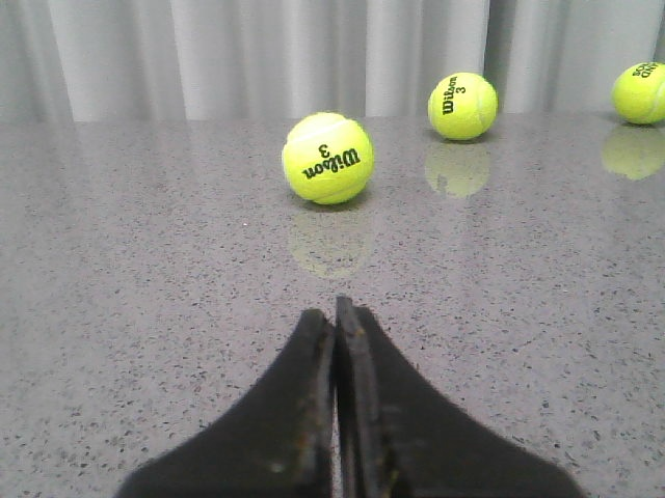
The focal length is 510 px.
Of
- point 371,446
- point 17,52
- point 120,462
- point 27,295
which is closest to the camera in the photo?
point 371,446

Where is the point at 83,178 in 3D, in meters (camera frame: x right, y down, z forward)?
(-0.217, -0.043, 0.449)

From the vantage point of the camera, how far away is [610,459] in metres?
0.177

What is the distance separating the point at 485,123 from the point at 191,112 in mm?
351

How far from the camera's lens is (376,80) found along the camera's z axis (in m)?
0.627

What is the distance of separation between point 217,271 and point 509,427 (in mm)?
177

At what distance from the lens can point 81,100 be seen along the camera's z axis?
62.1 centimetres

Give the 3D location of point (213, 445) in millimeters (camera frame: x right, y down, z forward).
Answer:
(-15, 27, 64)

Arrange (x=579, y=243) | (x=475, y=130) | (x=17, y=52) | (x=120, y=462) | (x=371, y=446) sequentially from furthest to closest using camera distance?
1. (x=17, y=52)
2. (x=475, y=130)
3. (x=579, y=243)
4. (x=120, y=462)
5. (x=371, y=446)

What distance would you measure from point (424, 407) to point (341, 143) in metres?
0.284

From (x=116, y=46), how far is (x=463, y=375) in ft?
1.855

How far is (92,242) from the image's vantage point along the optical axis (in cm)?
33.7

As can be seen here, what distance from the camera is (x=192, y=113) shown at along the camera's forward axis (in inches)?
24.83

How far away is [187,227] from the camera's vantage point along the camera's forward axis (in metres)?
0.352

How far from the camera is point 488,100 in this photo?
481mm

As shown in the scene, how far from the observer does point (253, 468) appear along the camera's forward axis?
5.7 centimetres

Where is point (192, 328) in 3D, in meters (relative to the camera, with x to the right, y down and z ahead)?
(-0.068, 0.048, 0.248)

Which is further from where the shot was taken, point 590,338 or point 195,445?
point 590,338

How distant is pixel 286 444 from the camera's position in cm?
6.3

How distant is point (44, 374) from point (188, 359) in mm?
61

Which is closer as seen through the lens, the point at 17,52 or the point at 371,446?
the point at 371,446

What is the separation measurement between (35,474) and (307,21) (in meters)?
0.527

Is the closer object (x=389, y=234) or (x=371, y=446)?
(x=371, y=446)
